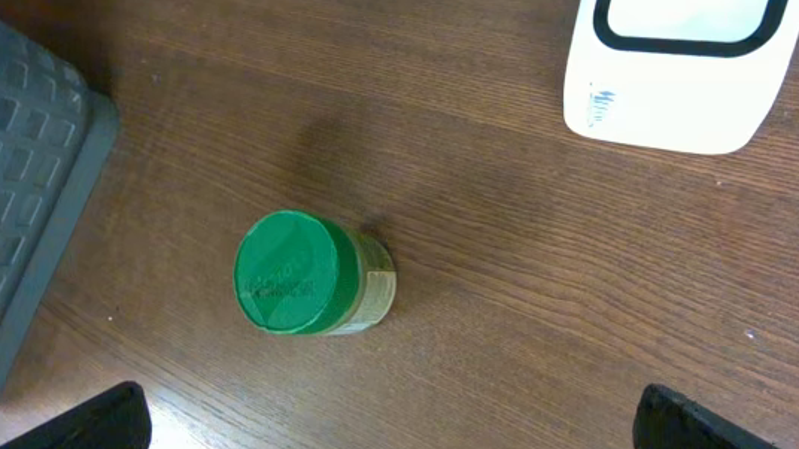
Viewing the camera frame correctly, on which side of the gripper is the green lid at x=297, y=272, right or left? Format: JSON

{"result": "left"}

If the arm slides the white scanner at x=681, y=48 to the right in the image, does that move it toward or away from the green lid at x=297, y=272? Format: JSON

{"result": "away from"}

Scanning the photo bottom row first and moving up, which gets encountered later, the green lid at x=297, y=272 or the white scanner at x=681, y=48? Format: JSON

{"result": "the white scanner"}

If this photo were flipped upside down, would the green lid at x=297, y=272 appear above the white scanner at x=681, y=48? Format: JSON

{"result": "yes"}

